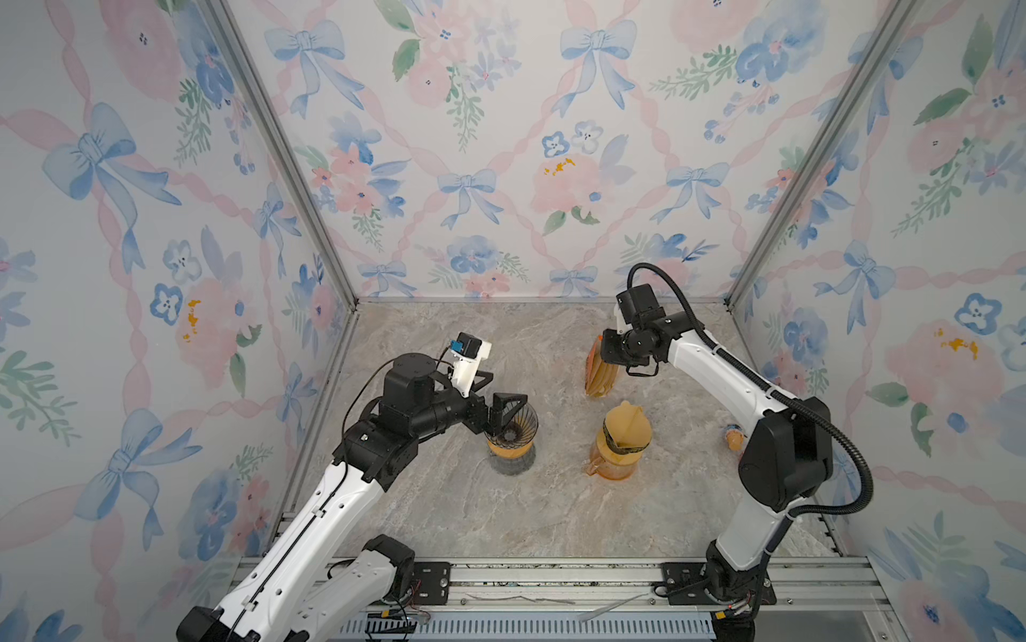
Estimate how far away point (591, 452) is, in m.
0.924
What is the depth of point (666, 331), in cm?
63.2
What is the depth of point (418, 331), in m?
1.168
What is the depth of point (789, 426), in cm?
47.5
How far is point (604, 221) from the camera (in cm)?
108.7
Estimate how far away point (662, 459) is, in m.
0.922
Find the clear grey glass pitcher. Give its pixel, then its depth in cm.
(518, 465), 86.1 cm
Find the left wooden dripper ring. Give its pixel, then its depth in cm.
(515, 452), 81.5 cm
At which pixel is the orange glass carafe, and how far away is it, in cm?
(609, 471), 89.4 cm
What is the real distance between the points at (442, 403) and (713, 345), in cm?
41.1
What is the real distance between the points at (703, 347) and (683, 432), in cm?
44.5
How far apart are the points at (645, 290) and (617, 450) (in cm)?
33.8
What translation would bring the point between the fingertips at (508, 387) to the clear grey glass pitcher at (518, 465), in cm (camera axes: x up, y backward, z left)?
-18.8, -16.5, -1.6
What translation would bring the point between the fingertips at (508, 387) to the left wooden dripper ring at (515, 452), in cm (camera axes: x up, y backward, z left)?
-14.8, -11.8, -1.1
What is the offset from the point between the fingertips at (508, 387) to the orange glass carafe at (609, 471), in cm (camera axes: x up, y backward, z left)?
-21.2, -19.7, -22.1
